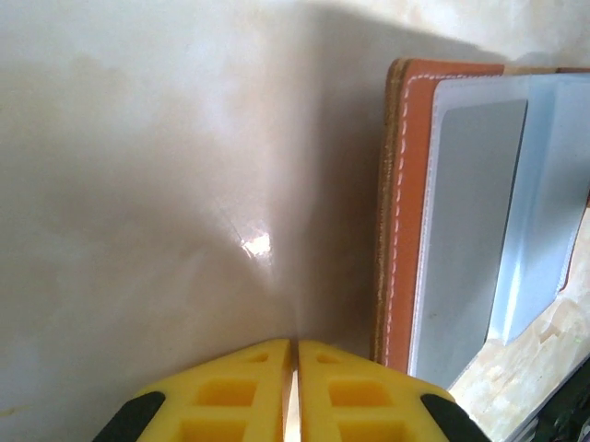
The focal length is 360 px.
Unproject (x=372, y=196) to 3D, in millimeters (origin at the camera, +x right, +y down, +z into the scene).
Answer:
(22, -7, 94)

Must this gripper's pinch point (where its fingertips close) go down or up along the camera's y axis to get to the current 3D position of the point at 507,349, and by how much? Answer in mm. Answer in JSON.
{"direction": "down", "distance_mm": 30}

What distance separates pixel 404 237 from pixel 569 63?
11.8 cm

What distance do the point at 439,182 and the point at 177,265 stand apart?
0.183 ft

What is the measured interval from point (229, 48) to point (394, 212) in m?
0.04

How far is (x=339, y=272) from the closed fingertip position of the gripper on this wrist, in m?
0.03

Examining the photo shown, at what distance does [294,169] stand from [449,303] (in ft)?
0.18

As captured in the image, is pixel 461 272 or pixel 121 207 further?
pixel 461 272

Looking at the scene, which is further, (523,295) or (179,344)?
(523,295)

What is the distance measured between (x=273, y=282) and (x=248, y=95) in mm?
41

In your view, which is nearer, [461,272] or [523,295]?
[461,272]

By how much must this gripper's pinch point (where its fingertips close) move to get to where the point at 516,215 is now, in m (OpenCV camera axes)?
(0.073, -0.037, 0.022)

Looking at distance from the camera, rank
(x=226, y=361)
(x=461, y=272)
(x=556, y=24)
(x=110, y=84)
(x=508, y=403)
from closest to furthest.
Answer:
(x=110, y=84)
(x=226, y=361)
(x=461, y=272)
(x=556, y=24)
(x=508, y=403)

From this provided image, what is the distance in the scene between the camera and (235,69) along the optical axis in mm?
64

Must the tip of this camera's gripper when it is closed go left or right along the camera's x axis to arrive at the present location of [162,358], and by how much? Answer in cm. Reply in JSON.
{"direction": "left", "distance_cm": 2.6}

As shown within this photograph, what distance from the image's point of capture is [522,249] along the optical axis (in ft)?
0.41

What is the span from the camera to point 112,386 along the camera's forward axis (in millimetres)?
69

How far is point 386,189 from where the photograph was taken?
0.07 m

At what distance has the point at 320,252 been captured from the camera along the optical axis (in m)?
0.09

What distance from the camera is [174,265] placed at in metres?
0.07

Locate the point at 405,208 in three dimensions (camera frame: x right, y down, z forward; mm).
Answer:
(22, -3, 69)

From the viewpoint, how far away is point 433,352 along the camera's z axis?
9.3cm

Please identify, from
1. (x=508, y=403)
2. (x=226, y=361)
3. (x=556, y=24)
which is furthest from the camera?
(x=508, y=403)

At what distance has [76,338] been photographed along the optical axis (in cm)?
6.2

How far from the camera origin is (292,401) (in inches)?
3.85

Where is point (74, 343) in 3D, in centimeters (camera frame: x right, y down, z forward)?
(-3.7, 2.1, 6.3)

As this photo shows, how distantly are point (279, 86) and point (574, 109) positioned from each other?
0.357 ft
